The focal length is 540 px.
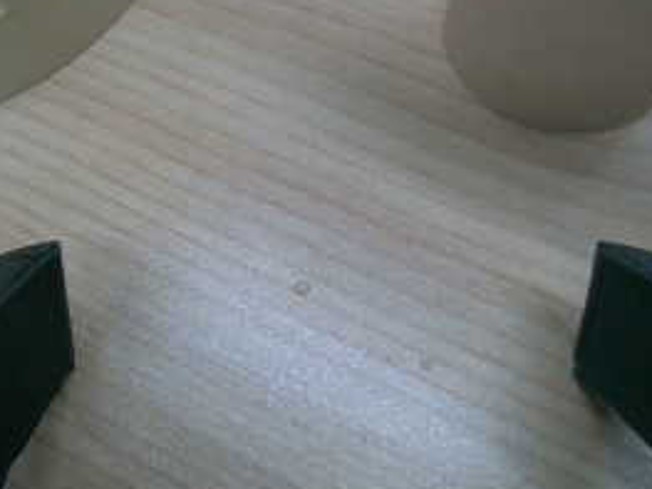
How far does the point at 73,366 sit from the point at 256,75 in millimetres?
75

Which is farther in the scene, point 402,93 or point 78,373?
point 402,93

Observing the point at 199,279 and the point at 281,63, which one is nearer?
the point at 199,279

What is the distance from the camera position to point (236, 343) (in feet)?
0.33

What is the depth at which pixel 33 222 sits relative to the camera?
0.352 ft

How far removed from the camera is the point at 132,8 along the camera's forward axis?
13.2 centimetres

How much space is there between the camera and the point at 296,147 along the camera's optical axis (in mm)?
118

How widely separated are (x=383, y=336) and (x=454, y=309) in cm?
1.5

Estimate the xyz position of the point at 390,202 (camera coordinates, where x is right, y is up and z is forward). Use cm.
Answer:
(1.3, 0.9, 11.4)

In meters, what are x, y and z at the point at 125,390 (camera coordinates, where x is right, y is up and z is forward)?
(-0.037, -0.027, 0.095)

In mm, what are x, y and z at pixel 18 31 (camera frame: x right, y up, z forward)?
(-65, 45, 107)

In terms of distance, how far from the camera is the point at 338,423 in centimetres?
9.7

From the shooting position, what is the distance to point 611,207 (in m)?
0.12

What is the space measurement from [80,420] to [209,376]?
0.078 ft

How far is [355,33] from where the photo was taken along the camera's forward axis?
13.4 centimetres

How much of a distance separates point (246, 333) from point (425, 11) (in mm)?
94

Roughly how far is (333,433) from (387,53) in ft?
0.29

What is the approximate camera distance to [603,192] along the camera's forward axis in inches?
4.70

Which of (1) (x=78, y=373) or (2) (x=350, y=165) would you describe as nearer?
(1) (x=78, y=373)

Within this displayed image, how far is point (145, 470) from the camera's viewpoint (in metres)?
0.09

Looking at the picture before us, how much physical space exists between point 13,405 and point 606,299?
8.4cm
